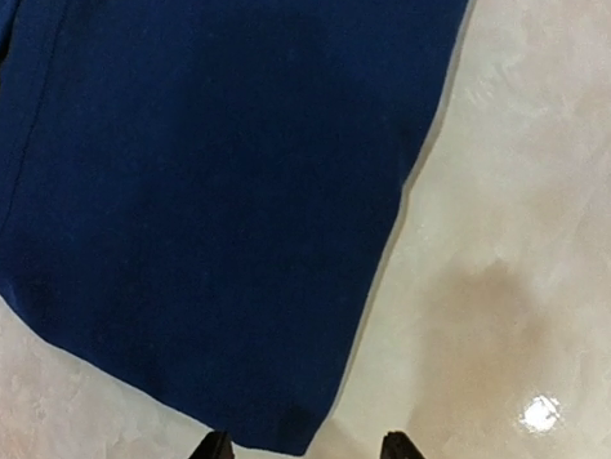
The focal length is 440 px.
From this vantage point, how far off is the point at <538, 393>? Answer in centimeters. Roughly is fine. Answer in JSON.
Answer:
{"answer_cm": 13}
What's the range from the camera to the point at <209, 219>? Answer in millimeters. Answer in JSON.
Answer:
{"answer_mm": 148}
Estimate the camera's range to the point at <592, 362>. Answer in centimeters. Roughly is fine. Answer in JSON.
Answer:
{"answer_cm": 12}
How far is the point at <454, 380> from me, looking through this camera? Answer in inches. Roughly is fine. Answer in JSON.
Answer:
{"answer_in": 5}
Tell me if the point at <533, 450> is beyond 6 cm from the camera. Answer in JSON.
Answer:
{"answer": true}
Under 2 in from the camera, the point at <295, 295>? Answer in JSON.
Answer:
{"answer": false}
